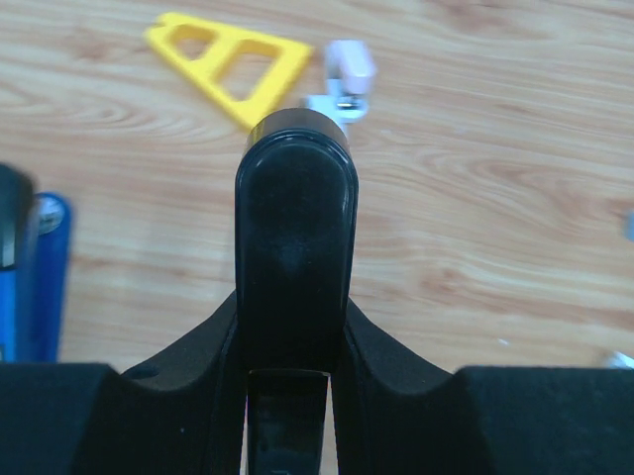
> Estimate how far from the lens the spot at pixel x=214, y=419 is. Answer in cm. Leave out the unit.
7
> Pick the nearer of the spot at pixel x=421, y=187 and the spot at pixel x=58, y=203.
spot at pixel x=58, y=203
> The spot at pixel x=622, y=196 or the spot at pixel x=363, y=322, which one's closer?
spot at pixel x=363, y=322
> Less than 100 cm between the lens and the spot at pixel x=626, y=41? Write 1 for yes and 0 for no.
1
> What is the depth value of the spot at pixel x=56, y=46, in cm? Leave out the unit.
34
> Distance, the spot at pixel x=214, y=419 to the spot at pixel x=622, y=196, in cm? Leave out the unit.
41
